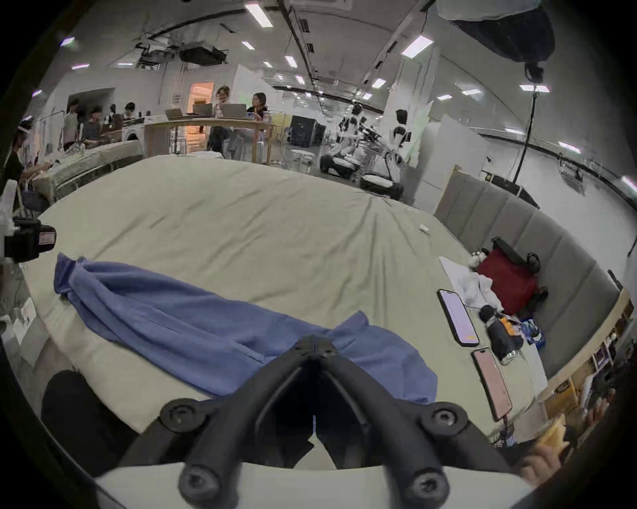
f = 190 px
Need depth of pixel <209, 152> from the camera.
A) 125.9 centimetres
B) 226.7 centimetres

A

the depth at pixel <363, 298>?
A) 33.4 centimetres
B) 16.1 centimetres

A

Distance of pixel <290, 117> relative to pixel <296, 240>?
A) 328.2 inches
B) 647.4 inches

A

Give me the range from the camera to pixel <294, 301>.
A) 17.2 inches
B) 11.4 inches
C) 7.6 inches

B

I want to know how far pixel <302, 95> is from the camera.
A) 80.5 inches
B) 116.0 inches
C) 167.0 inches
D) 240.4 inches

D

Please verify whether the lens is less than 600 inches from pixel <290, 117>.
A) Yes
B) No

A

